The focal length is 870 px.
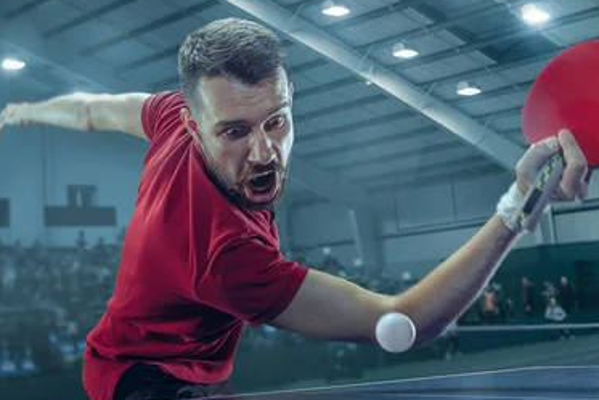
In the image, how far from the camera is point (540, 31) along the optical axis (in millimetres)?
12661

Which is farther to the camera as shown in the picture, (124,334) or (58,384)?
(58,384)

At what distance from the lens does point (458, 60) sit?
13.8 m

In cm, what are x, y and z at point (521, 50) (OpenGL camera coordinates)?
(339, 229, -1351)

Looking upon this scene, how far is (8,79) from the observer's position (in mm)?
14956

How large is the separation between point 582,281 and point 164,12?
765 cm

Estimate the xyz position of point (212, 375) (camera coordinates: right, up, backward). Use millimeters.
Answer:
(-222, -448, -2213)

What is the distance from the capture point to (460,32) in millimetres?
13067

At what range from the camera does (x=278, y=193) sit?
195 cm

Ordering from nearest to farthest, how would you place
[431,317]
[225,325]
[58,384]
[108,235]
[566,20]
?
1. [431,317]
2. [225,325]
3. [58,384]
4. [566,20]
5. [108,235]

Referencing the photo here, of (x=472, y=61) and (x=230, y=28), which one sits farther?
(x=472, y=61)

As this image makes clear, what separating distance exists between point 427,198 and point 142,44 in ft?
26.6

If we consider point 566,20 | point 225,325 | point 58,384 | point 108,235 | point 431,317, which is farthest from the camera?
point 108,235

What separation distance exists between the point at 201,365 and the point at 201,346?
9 cm

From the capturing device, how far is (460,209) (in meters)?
19.0

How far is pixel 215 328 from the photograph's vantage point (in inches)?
80.8

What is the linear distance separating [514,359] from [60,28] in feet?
28.4

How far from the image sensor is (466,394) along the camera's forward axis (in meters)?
2.14

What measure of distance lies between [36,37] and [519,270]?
886 centimetres

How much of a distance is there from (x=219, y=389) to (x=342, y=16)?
1097 cm

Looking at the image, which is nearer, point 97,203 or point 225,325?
point 225,325

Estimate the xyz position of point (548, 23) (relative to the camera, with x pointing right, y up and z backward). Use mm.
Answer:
(3492, 2485, -12429)

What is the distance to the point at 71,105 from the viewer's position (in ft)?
8.61
